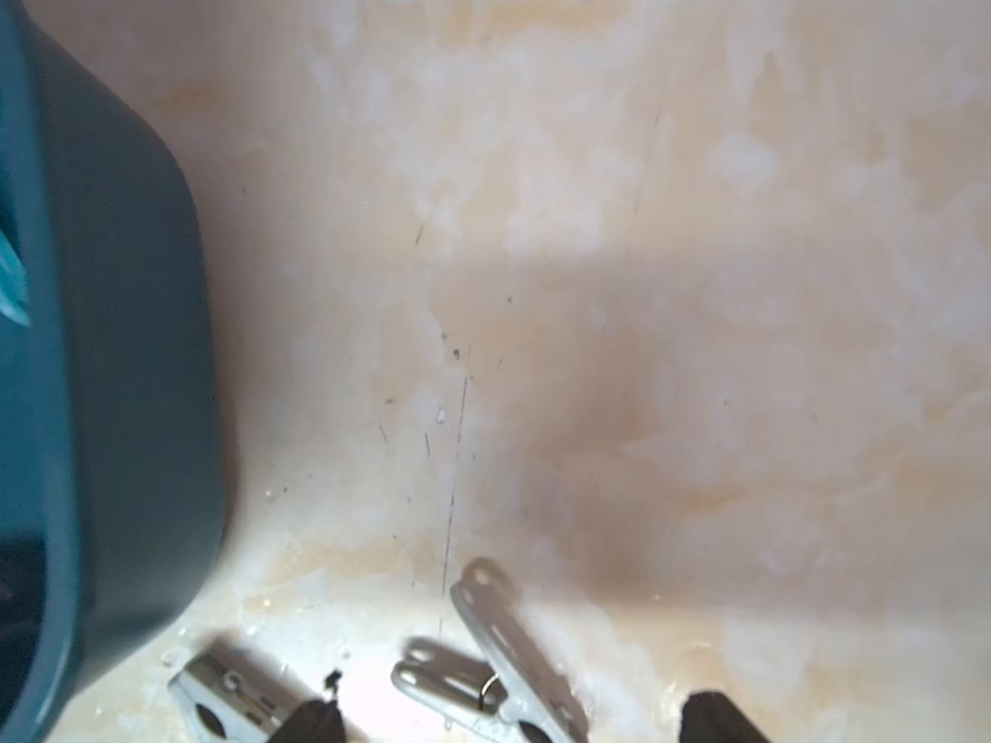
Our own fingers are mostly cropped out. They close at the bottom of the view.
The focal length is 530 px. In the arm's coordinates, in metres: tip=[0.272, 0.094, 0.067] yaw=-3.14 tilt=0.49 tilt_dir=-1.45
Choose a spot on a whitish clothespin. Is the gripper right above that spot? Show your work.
Whitish clothespin: at (493, 699)
Going straight down, the gripper lands at: (516, 635)
Gap right in the picture ≈ -0.007 m
Gap up in the picture ≈ -0.017 m
Picture right, in the arm's axes = (cos(yaw), sin(yaw)) = (cos(-3.14), sin(-3.14)) = (-1.000, -0.002)
Picture up, in the arm's axes = (-sin(yaw), cos(yaw)) = (0.002, -1.000)
Move = gap right × picture right + gap up × picture up = -0.007 × (-1.000, -0.002) + (-0.017) × (0.002, -1.000) = (0.007, 0.017) m
New position = tip + move = (0.272, 0.094) + (0.007, 0.017) = (0.279, 0.111) m
Length of the move = √(0.007² + 0.017²) = 0.018 m
Lined up (within 0.02 m)? 0.018 < 0.02, so yes
